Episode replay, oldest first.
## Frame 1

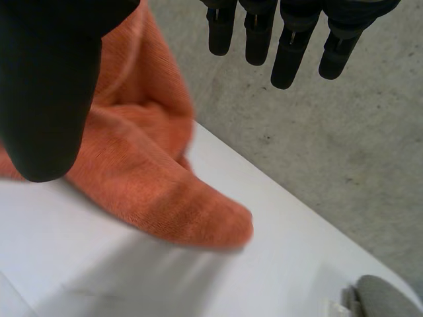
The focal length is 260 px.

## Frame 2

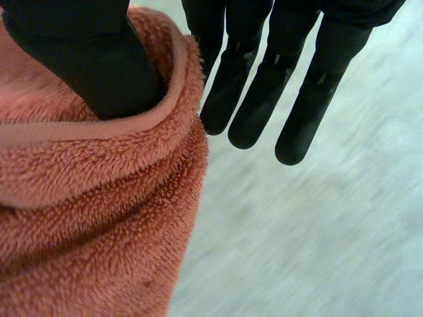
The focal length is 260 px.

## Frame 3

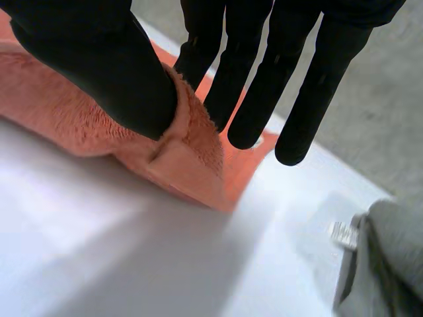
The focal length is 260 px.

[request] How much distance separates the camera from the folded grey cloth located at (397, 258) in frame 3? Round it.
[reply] ~20 centimeters
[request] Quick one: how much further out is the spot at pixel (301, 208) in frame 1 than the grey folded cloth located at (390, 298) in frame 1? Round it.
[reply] ~27 centimeters
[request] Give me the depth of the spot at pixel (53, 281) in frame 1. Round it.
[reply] ~19 centimeters
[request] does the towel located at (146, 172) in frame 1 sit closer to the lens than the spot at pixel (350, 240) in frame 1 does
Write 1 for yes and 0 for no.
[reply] 1
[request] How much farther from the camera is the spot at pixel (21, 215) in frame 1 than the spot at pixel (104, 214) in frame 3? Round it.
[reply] 4 centimeters
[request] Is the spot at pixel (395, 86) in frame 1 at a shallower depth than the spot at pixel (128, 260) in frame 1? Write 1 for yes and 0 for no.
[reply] 0
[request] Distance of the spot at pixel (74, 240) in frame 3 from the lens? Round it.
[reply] ~15 centimeters
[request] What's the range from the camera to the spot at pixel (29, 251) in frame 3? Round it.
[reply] ~14 centimeters
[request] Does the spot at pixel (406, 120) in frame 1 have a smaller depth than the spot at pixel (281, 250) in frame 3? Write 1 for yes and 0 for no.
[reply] 0
